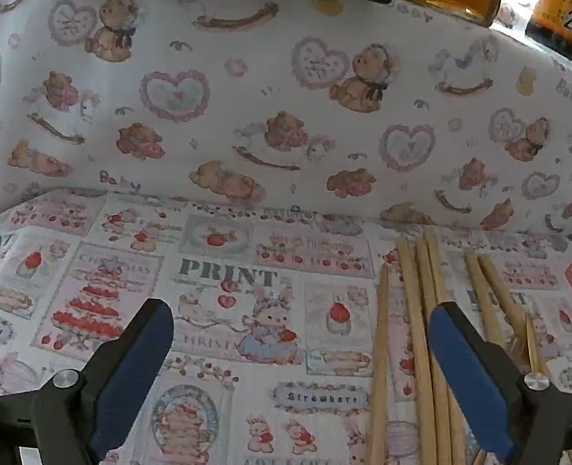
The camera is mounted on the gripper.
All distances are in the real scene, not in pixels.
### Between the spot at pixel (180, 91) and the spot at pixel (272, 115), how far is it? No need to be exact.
2 inches

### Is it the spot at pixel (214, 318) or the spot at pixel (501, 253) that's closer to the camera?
the spot at pixel (214, 318)

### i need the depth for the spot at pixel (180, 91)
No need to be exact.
7 inches

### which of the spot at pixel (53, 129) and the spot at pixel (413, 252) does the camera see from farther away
the spot at pixel (413, 252)

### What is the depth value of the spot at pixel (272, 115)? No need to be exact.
7 inches

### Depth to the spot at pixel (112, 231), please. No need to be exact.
8 inches

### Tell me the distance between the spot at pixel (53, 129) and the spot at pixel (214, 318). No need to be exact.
6 inches

